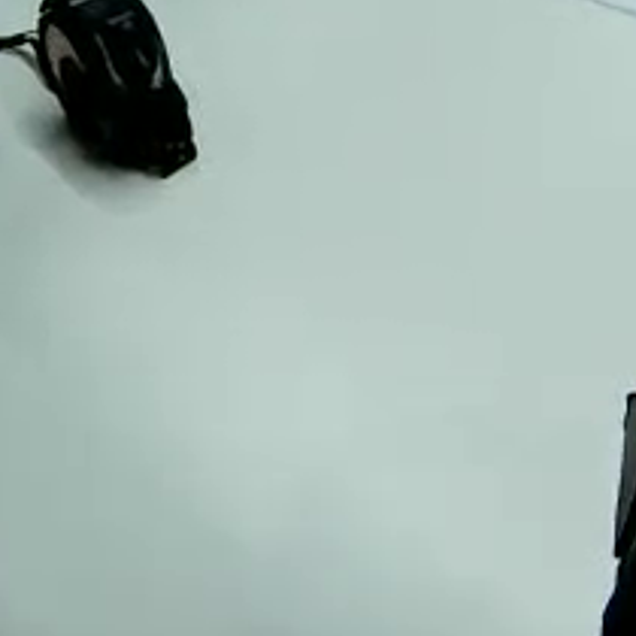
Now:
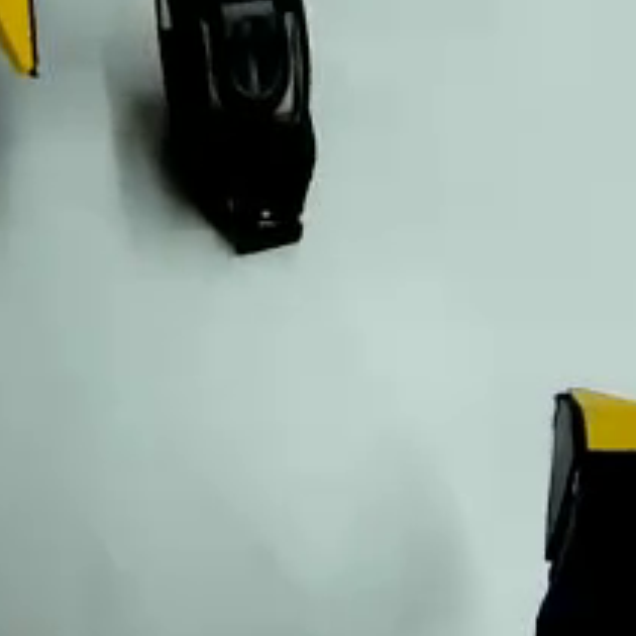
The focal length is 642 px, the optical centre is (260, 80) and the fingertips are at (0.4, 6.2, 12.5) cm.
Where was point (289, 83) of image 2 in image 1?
[158, 57]
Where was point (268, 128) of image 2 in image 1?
[149, 95]
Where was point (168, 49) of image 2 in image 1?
[60, 78]
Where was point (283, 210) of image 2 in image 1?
[180, 138]
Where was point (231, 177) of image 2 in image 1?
[142, 128]
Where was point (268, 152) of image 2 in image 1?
[155, 109]
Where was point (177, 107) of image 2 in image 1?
[86, 106]
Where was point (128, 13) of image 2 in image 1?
[3, 78]
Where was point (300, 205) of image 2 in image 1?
[190, 132]
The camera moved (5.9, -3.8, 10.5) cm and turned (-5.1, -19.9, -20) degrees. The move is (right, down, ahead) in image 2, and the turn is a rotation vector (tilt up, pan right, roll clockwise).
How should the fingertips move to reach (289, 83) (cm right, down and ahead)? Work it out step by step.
In image 1: (158, 57)
Lens distortion: small
With the camera's turn undone = (158, 57) rotated by (5.1, 19.9, 20) degrees = (404, 5)
Disparity in x = 404 - 289 = 115 px
Pixels from centre = 404 - 260 = 144 px
Depth = (focal length * move right - pixels from centre * move ahead) / disparity = (642 * 5.9 - 144 * 10.5) / 115 = (3787.8 - 1512) / 115 = 2275.8 / 115 = 19.8 cm
Right of the camera = (x - centre x) * depth / focal length = (289 - 260) * 19.8 / 642 = 0.9 cm
Down from the camera = (y - centre y) * depth / focal length = (83 - 80) * 19.8 / 642 = 0.1 cm
From the fingertips = (right, down, depth) - fingertips = (0.9, 0.1, 19.8) - (0.4, 6.2, 12.5) = (0.5, -6.1, 7.3) cm
Between the fingers? no
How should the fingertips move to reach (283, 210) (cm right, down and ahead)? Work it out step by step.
In image 1: (180, 138)
Lens distortion: small
With the camera's turn undone = (180, 138) rotated by (5.1, 19.9, 20) degrees = (396, 90)
Disparity in y = 90 - 210 = -120 px
Pixels from centre = 90 - 80 = 10 px
Depth = (focal length * move down - pixels from centre * move ahead) / disparity = (642 * (-3.8) - 10 * 10.5) / (-120) = (-2439.6 - 105) / (-120) = -2544.6 / (-120) = 21.2 cm
Right of the camera = (x - centre x) * depth / focal length = (283 - 260) * 21.2 / 642 = 0.8 cm
Down from the camera = (y - centre y) * depth / focal length = (210 - 80) * 21.2 / 642 = 4.3 cm
From the fingertips = (right, down, depth) - fingertips = (0.8, 4.3, 21.2) - (0.4, 6.2, 12.5) = (0.4, -1.9, 8.7) cm
Between the fingers? no
